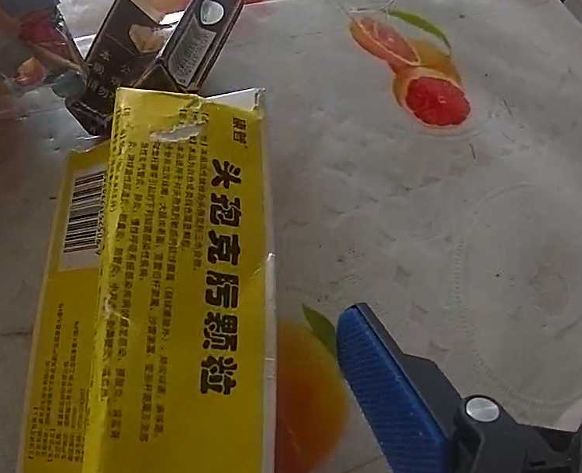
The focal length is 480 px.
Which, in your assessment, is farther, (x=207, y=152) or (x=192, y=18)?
(x=192, y=18)

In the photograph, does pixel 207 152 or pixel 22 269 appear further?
pixel 22 269

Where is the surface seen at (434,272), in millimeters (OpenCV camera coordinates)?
(52, 13, 167)

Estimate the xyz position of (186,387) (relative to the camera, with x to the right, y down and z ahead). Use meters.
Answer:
(-0.020, 0.032, 0.095)

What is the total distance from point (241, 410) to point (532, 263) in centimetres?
13.6

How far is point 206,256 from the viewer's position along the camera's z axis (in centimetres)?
10.8

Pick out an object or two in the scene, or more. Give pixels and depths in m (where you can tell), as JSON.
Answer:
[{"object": "fruit-print tablecloth", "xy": [513, 217], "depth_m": 0.185}, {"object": "flattened yellow carton", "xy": [160, 327], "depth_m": 0.097}, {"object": "torn dark box", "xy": [160, 45]}]

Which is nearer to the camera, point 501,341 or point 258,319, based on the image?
point 258,319

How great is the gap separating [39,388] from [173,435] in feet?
0.179

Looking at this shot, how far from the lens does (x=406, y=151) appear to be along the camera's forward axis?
189 mm

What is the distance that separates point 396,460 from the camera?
0.287ft

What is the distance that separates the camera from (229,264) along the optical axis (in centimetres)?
11.0

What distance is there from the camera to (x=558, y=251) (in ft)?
0.599

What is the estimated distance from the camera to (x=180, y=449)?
0.291 feet

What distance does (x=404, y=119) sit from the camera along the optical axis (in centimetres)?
19.6

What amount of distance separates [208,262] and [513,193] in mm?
143

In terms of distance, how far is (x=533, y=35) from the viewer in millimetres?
247

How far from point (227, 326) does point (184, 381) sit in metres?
0.016
